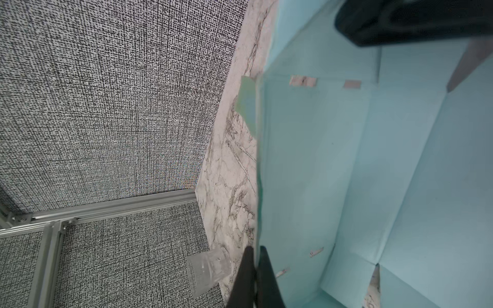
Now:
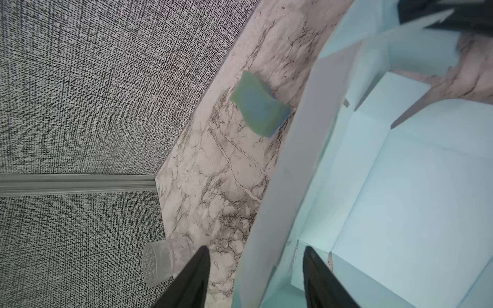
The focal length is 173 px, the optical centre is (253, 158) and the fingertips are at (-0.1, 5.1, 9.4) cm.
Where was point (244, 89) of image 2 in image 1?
[244, 96]
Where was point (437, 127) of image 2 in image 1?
out of view
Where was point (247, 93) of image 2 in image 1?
[247, 100]
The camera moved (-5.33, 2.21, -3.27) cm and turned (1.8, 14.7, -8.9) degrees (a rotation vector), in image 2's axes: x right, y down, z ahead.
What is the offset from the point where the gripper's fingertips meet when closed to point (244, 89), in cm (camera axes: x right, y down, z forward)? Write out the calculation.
Same point in image 1: (244, 96)
Lens distortion: small
Corrected for the turn = (244, 96) rotated by (-1.8, -14.7, 8.9) degrees = (208, 96)
Disparity in x = 208 - 244 = -36 px
Pixels from centre = 208 - 253 = -45 px
Depth = (focal length · move right - pixels from centre · move ahead) / disparity = (173 · (-5.33) - (-45) · (-3.27)) / (-36) = (-922.09 - 147.15) / (-36) = -1069.24 / (-36) = 29.7 cm
Right of the camera ≈ -1.7 cm
Down from the camera ≈ -11.1 cm
Offset = (right, down, depth) - fingertips = (-1.7, -11.1, 29.7) - (-0.1, 5.1, 9.4) = (-1.6, -16.2, 20.3) cm
Is that point where the fingertips would close? no
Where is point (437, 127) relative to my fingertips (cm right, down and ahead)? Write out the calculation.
Same point in image 1: out of view, so can't triangulate
Depth ≈ 15.6 cm
Right of the camera ≈ 16.7 cm
Down from the camera ≈ -2.6 cm
Offset = (right, down, depth) - fingertips = (16.7, -2.6, 15.6) - (-0.1, 5.1, 9.4) = (16.8, -7.7, 6.2) cm
Is that point where the fingertips would close? no
